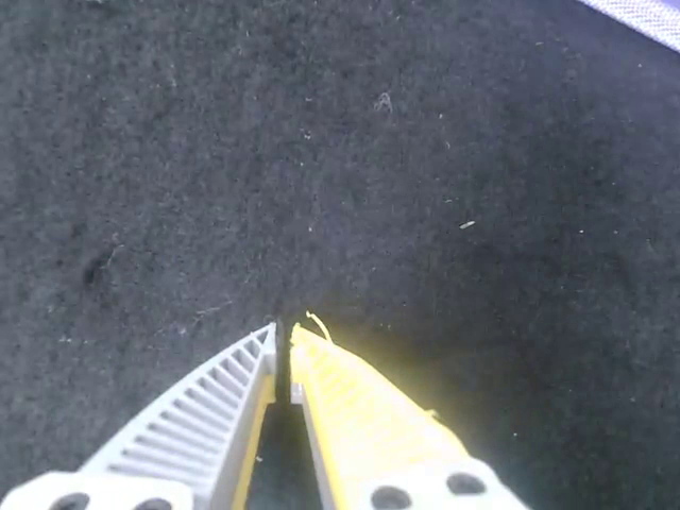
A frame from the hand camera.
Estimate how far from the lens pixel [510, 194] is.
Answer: From the lens, pixel [510, 194] is about 5.5 inches away.
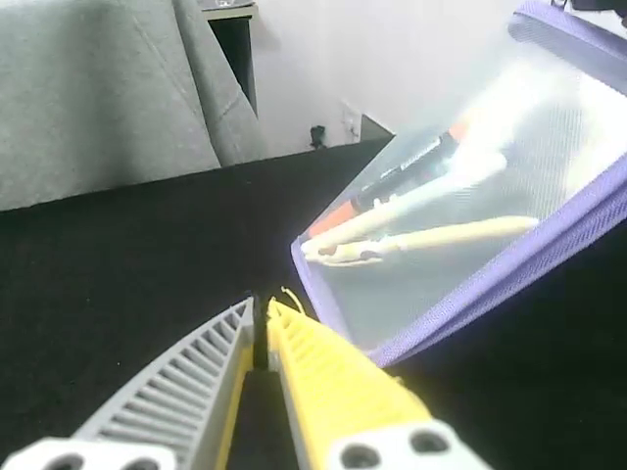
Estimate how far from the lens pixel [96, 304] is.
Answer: From the lens, pixel [96, 304] is about 12.4 inches away.
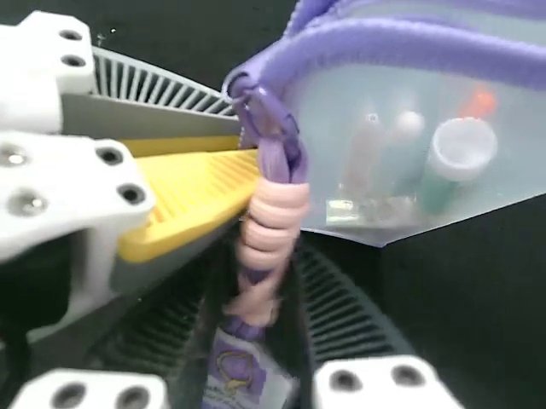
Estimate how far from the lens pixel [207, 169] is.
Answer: From the lens, pixel [207, 169] is about 4.5 inches away.
